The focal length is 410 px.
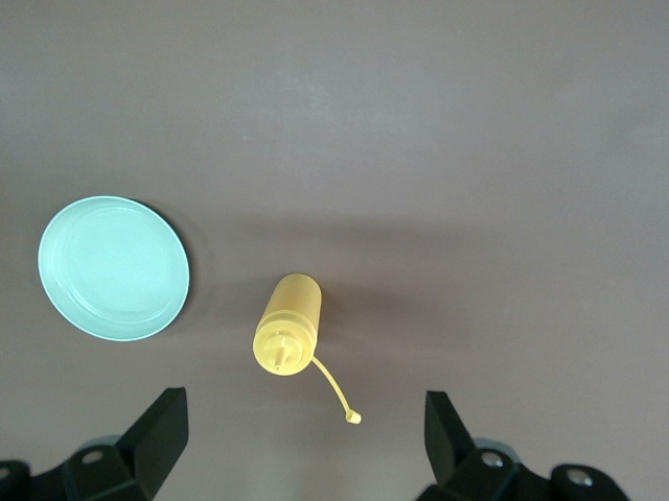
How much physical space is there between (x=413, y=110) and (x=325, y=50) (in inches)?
5.13

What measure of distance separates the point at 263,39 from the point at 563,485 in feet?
1.725

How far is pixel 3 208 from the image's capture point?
0.537 metres

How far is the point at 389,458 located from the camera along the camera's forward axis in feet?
2.046

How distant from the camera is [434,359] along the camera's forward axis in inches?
22.99

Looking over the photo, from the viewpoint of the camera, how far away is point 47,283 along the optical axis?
0.536m

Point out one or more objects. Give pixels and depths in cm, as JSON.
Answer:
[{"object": "yellow squeeze bottle", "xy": [287, 325], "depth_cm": 39.9}, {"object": "mint green plate", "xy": [113, 267], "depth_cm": 54.8}, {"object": "brown table", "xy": [470, 125], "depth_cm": 51.2}]

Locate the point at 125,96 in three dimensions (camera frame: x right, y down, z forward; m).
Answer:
(-0.266, -0.197, 0.505)

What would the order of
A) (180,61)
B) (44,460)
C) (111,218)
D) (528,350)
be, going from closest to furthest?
(180,61) < (111,218) < (528,350) < (44,460)

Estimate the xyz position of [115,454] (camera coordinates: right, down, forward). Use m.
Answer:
(-0.061, 0.056, 0.110)

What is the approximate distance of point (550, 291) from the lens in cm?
56.0

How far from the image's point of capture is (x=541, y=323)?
0.571 metres

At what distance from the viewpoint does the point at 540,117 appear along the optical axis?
0.509 metres

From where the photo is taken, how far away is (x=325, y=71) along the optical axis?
49.8 cm

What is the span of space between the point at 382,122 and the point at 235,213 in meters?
0.224

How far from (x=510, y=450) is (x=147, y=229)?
624mm

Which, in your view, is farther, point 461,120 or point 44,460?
point 44,460

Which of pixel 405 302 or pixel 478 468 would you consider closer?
pixel 478 468
